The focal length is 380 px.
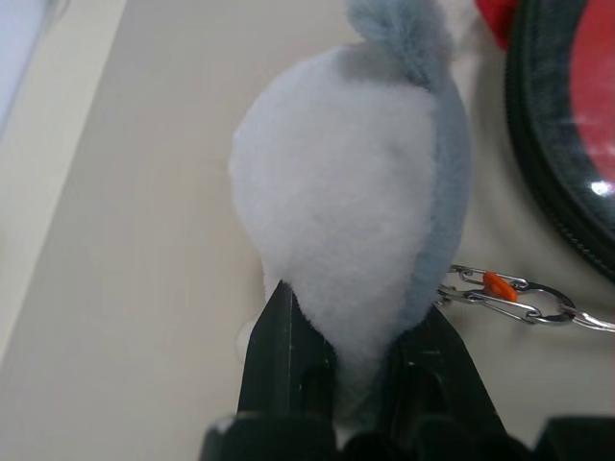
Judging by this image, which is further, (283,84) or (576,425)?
(283,84)

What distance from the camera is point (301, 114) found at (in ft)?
0.26

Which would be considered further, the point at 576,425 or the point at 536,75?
the point at 536,75

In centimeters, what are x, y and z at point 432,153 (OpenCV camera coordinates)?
(2.0, -1.4, 6.2)

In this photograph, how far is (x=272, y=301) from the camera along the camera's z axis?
7.1 cm

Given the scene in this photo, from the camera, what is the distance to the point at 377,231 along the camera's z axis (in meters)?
0.06

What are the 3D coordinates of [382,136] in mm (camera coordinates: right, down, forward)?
(13, -17, 66)

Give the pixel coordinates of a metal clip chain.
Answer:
(505, 293)

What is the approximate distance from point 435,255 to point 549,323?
0.08m

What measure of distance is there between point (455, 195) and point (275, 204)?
3.4 cm

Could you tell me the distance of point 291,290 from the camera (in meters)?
0.07

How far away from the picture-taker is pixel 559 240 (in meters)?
0.12

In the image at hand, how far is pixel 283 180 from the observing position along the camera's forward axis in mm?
76

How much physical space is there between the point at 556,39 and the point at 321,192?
0.11 meters

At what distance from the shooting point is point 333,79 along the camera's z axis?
7.7cm

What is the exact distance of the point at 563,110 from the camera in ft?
0.39

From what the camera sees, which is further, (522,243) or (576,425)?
(522,243)

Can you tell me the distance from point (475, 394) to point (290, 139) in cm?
5.8
